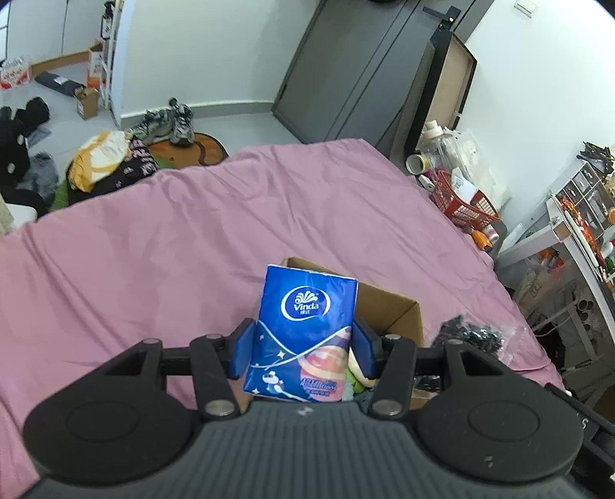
Which is nearest the camera out of the point at column 436, row 245 and the point at column 107, row 124?
point at column 436, row 245
Depth to the point at column 92, row 141, please. Give it in inches. Leave out the unit.
30.4
In this image, which is closer: the point at column 137, row 167 or the point at column 286, row 85?
point at column 137, row 167
Which is nearest the camera out of the point at column 251, row 122 and the point at column 185, row 359?
point at column 185, row 359
Please give distance of the point at column 107, row 124 from the point at column 251, row 122. Give it in inches. Leave out the unit.
31.1
